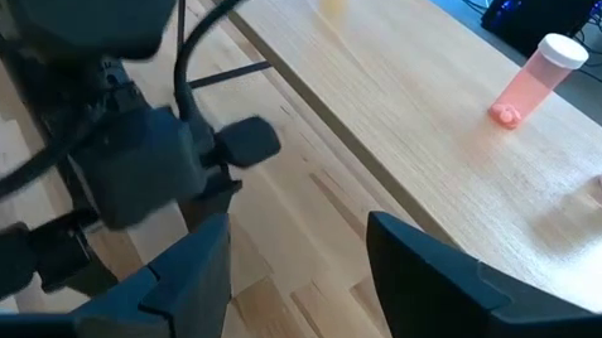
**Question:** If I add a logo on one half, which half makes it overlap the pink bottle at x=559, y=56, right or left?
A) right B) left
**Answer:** A) right

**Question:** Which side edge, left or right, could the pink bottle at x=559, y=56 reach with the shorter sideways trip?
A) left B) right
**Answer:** B) right

